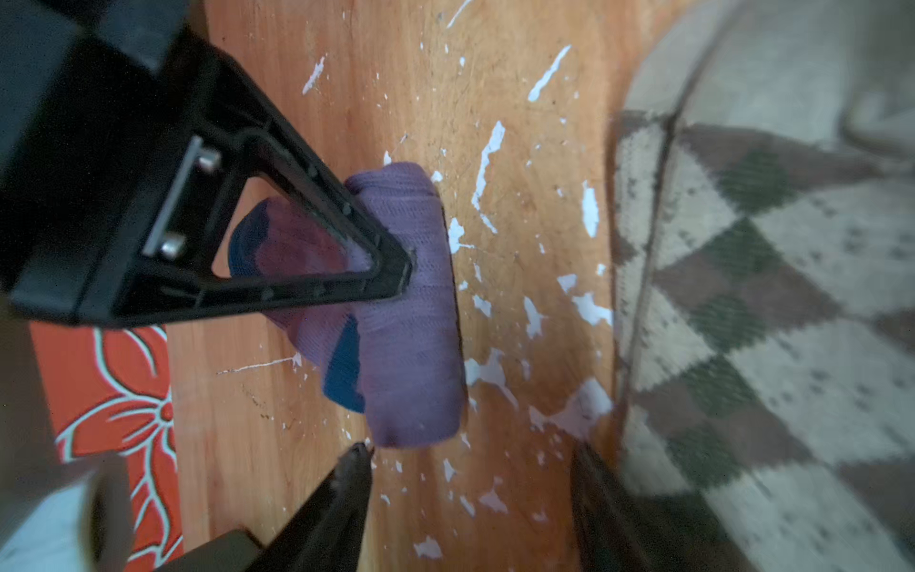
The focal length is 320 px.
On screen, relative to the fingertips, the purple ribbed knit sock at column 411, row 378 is higher.
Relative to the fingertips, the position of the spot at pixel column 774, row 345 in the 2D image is higher.
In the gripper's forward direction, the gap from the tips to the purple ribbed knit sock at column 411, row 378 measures 3.0 centimetres.
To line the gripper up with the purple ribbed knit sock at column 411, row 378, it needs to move 1.9 centimetres to the left.
